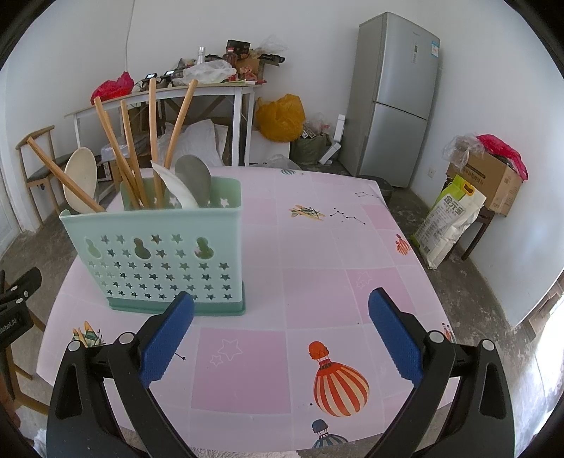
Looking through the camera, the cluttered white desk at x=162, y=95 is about seven hundred seventy-seven millimetres away.
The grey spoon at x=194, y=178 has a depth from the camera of one hundred sixty-nine millimetres.
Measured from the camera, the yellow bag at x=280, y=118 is one thousand five hundred fifty-three millimetres away.
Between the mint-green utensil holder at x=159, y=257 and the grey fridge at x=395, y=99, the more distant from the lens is the grey fridge.
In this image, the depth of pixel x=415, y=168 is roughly one thousand seven hundred seventy-eight millimetres.
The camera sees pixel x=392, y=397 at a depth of one hundred fifty-five millimetres.
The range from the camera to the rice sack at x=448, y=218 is nine hundred millimetres.
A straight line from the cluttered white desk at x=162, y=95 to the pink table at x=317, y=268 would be one thousand fifty millimetres long.
